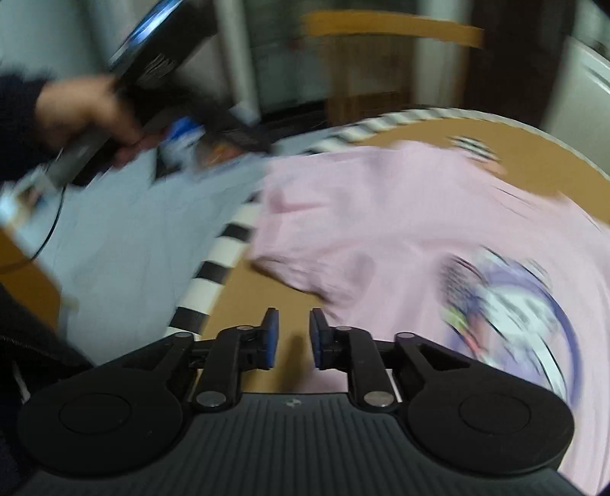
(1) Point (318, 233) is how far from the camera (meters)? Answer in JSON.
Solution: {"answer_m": 0.213}
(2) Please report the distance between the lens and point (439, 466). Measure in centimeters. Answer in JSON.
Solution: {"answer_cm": 3.3}
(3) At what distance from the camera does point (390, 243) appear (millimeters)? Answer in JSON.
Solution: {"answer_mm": 212}
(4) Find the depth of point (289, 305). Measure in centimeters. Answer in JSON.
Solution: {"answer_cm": 18.3}
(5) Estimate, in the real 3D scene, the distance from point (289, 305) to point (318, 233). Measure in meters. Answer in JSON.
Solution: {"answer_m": 0.060}
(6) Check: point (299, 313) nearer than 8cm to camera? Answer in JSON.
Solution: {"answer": false}
